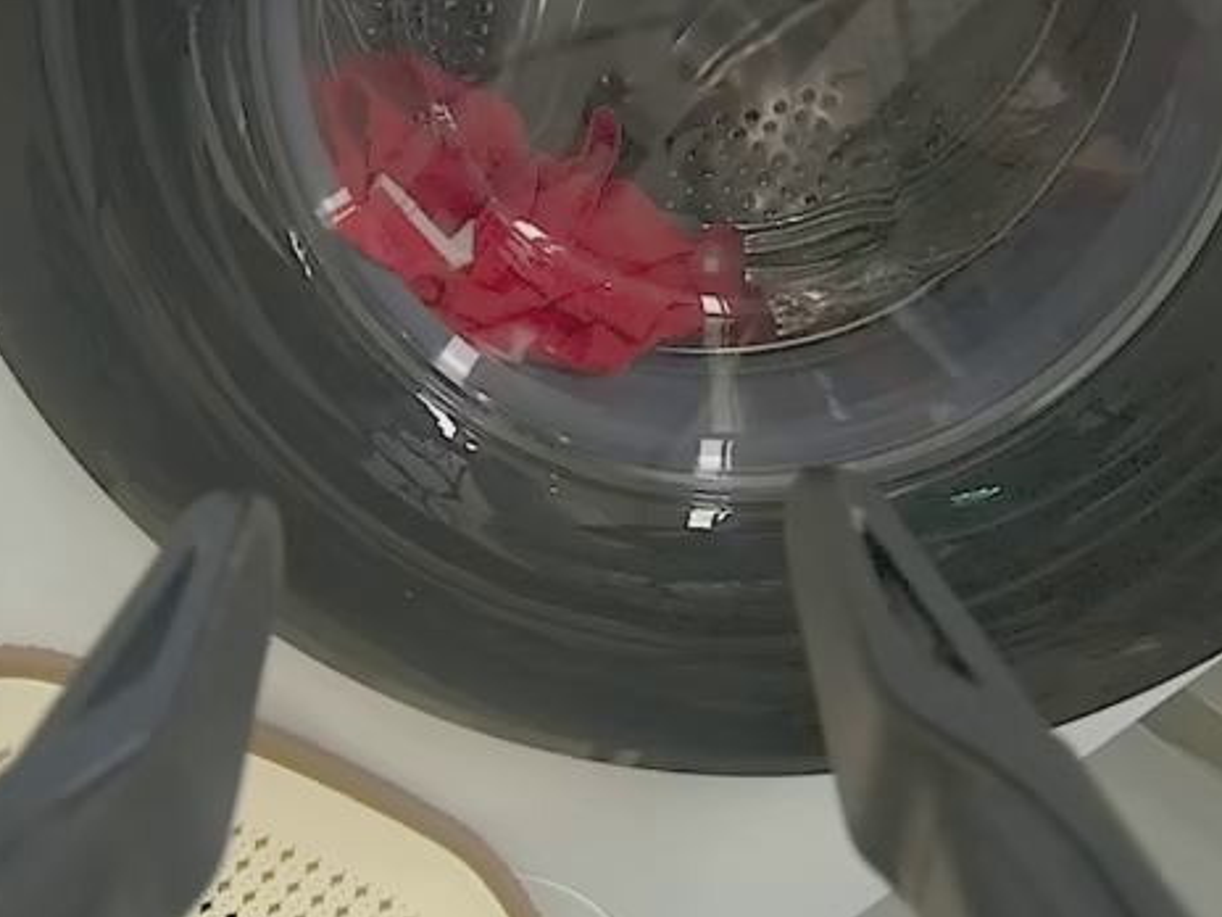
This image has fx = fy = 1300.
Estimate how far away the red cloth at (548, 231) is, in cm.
44.2
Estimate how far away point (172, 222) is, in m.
0.370
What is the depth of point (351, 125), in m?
0.401
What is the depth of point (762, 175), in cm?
43.2
